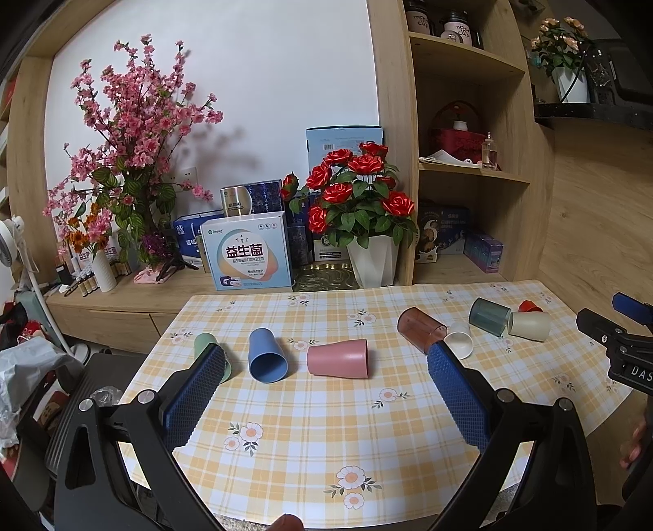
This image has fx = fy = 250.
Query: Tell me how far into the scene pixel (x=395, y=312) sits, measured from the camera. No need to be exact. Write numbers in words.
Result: sixty-one centimetres
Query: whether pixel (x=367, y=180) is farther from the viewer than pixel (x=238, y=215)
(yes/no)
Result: no
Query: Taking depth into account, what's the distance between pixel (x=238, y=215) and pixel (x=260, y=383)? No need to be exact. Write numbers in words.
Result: fifty-nine centimetres
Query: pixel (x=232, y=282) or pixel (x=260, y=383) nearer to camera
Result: pixel (x=260, y=383)
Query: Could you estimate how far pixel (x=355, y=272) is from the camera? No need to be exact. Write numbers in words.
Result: seventy-seven centimetres
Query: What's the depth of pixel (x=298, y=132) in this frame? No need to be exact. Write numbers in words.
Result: eighty-four centimetres
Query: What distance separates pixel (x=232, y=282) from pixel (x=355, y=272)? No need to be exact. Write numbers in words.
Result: forty-one centimetres
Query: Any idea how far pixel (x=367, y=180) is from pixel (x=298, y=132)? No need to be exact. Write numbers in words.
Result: forty-eight centimetres
